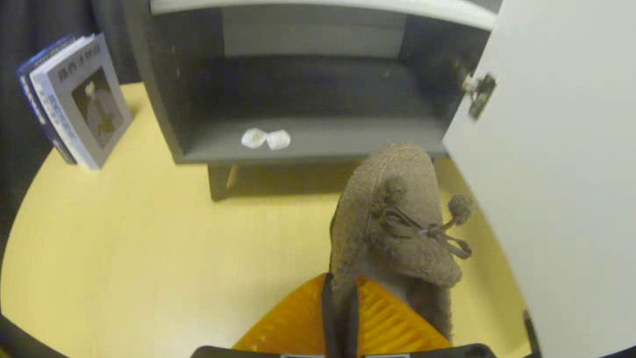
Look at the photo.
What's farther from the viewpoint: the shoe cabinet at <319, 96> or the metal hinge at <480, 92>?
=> the shoe cabinet
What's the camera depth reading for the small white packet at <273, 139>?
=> 35.1 centimetres
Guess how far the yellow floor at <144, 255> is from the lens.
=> 35.3 centimetres
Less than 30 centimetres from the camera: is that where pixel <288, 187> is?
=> no
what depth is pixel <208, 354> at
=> 6.6 centimetres
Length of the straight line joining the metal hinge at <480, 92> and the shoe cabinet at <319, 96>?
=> 24.2 centimetres
